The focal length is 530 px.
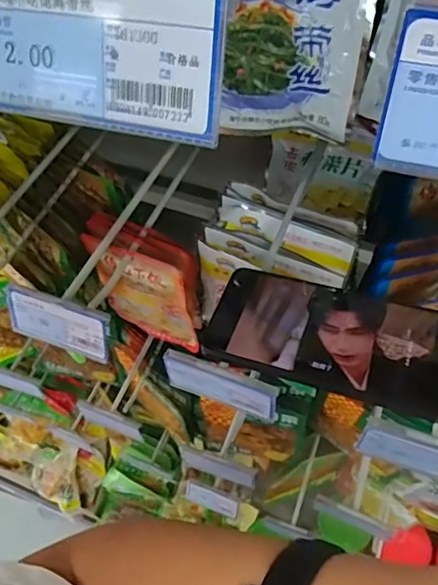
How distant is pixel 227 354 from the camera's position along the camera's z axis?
35.7 centimetres

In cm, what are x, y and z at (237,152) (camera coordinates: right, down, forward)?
(2.9, -21.8, 82.2)

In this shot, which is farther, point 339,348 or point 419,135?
point 339,348

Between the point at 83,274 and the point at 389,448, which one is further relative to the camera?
the point at 83,274

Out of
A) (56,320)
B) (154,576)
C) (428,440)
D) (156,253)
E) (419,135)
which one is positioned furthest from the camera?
(156,253)

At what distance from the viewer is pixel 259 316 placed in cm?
36.7

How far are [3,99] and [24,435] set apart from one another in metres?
0.98

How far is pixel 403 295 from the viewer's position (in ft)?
1.43

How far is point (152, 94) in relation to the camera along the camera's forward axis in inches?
5.69

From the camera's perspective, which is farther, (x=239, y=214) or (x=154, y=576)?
(x=239, y=214)

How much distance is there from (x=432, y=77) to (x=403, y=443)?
9.76 inches

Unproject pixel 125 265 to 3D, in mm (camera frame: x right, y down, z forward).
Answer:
(-81, -23, 459)

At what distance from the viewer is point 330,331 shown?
0.35 m

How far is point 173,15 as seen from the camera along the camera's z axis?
0.13 metres

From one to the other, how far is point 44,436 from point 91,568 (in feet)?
2.60

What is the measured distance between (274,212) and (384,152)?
12.59 inches

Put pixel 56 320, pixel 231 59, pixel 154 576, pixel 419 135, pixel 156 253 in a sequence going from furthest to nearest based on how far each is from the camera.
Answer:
pixel 156 253 > pixel 56 320 > pixel 231 59 > pixel 154 576 > pixel 419 135

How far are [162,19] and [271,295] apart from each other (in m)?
0.26

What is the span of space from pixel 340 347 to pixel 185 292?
17.3 centimetres

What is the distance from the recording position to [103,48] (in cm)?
14.3

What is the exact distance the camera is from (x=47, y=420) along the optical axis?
3.219 ft

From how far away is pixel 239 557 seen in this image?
0.837 feet

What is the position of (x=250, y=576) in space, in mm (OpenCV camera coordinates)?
(14, 130, 247)
